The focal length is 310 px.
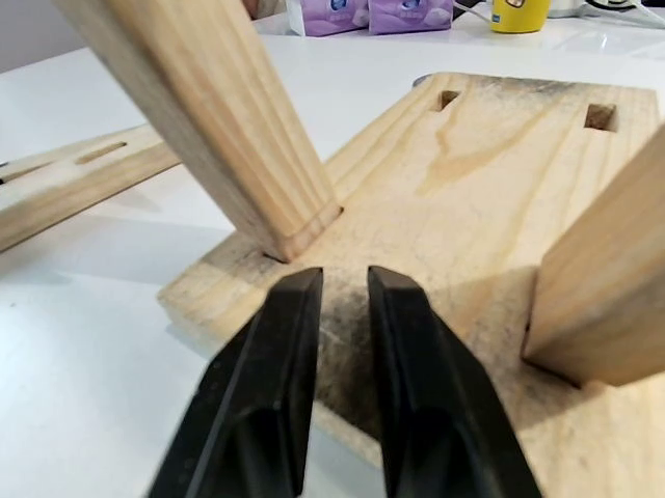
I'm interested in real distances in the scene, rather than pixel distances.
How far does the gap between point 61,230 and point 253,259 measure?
0.15 metres

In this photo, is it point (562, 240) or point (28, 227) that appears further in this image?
point (28, 227)

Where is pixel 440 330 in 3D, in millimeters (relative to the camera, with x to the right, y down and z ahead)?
(22, 14, 67)

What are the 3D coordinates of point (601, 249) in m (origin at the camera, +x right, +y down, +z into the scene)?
(0.057, -0.003, 0.068)

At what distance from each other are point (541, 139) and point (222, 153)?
151 millimetres

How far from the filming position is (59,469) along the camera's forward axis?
0.313ft

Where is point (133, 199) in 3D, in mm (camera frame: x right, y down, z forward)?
(-134, -43, 209)

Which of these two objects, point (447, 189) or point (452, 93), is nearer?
point (447, 189)

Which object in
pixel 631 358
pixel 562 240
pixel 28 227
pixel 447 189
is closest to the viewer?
pixel 631 358

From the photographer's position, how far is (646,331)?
0.188ft

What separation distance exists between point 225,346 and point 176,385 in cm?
5.9

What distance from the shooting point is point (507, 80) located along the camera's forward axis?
0.673 feet

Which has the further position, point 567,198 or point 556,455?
point 567,198

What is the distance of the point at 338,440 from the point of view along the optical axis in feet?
0.27

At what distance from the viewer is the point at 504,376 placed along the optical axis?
8.1 centimetres

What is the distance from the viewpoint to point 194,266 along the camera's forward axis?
124 millimetres

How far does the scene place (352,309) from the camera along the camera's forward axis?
0.10 meters

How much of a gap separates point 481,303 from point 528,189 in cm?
6.5

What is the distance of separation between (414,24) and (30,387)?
0.57 m

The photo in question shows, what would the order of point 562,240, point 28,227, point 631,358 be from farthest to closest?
1. point 28,227
2. point 562,240
3. point 631,358

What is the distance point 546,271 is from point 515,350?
0.03 metres

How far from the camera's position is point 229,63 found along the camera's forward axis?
83 millimetres

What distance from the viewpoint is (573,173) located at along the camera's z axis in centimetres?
13.4
